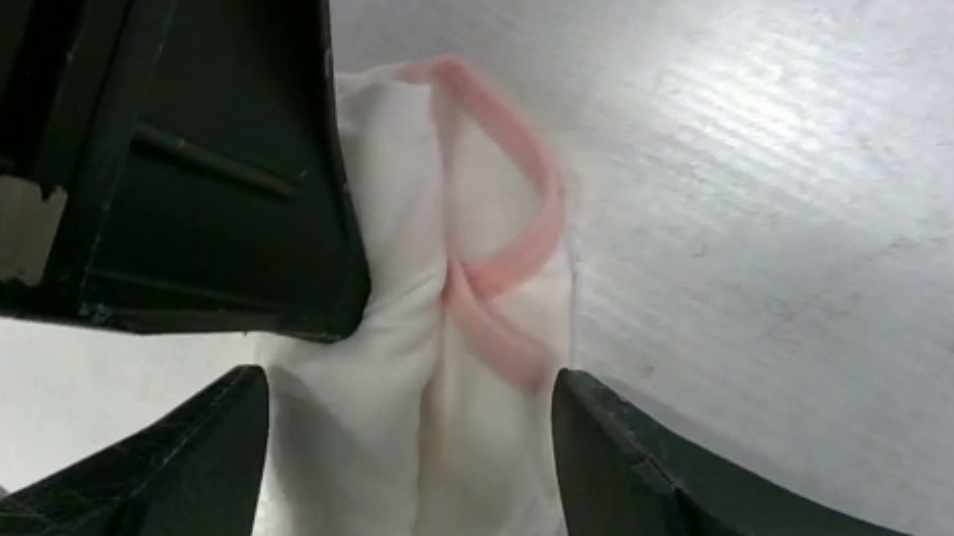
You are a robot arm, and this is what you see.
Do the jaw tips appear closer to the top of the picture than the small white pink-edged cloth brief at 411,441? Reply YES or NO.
YES.
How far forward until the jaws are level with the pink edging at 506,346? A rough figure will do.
Approximately 1 cm.
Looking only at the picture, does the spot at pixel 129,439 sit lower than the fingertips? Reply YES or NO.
YES.
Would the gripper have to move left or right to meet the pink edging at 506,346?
Right, no doubt.
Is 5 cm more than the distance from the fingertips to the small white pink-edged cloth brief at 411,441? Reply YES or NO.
YES
